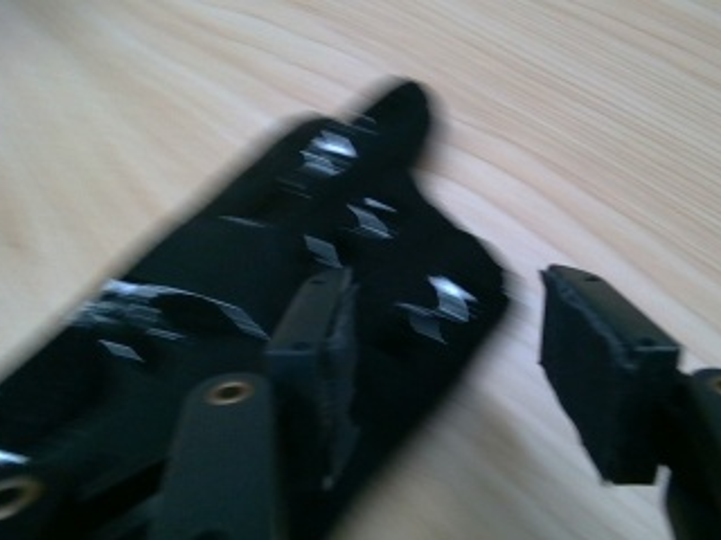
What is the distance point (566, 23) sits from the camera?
19.6 cm

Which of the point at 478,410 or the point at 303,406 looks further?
the point at 478,410

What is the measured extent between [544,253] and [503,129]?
5.2 centimetres

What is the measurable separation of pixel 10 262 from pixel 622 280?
0.186 meters

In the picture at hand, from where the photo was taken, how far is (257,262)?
0.410ft

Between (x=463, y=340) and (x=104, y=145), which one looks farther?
(x=104, y=145)

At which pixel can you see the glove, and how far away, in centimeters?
(269, 259), 12.5 centimeters

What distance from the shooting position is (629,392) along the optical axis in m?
0.065

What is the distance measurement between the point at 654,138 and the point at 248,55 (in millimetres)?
157

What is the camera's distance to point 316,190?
0.147 meters

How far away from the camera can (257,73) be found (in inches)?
7.68

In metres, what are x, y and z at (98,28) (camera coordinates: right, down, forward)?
(-0.111, -0.103, 0.219)

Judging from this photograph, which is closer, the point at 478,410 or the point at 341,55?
the point at 478,410

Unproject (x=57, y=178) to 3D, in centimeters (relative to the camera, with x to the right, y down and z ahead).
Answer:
(-10.2, -3.1, 17.6)

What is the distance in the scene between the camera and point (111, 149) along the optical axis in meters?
0.181

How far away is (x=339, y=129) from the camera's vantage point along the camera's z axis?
0.159 m

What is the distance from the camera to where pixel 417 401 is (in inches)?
4.82

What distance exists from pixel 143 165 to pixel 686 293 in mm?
180
